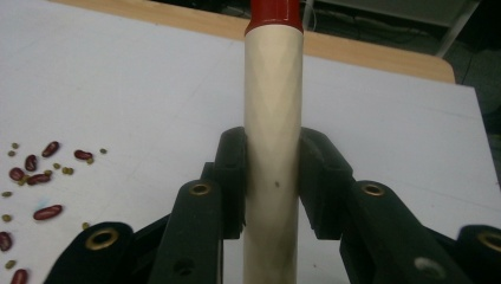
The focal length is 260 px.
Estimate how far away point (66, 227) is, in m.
0.179
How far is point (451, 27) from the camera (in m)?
1.279
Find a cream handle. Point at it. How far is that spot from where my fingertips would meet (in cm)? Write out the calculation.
Where the fingertips would meet: pixel (270, 156), depth ≈ 11.2 cm
Cream handle: pixel (272, 118), depth ≈ 8.9 cm
Ahead = object depth − fingertip depth = 8.9 − 11.2 = -2.3 cm
Right of the fingertips ≈ -0.1 cm
Down from the fingertips ≈ -1.4 cm
Straight-line distance = √(ahead² + right² + down²) = √((-2.3)² + (-0.1)² + (-1.4)²) = 2.7 cm
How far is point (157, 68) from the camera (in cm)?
29.9
